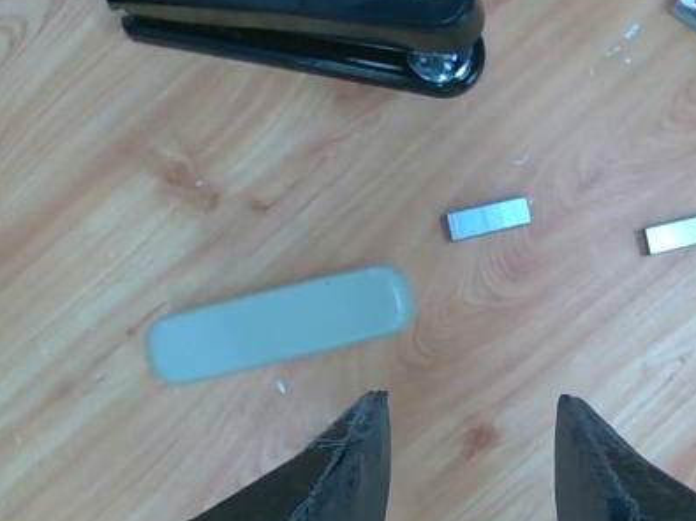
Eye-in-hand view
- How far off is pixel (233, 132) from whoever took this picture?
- Its depth is about 34.8 centimeters.
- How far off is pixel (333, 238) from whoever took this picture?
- Its depth is about 34.3 centimeters.
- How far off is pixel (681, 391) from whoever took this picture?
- Its depth is about 33.0 centimeters.
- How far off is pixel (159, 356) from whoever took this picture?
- Its depth is about 30.7 centimeters.
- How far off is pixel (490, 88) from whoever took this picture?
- Its depth is about 34.2 centimeters.
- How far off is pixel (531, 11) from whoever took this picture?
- Its depth is about 34.3 centimeters.
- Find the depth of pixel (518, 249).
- The camera is 33.8 centimeters from pixel (518, 249).
